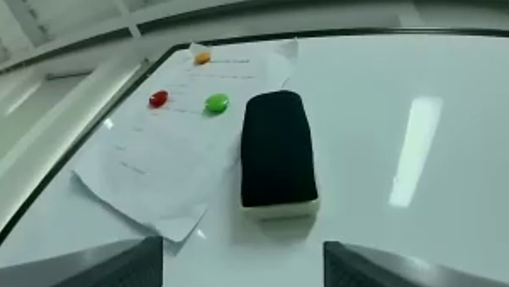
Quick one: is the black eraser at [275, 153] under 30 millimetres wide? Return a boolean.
False
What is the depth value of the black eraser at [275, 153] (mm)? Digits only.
179
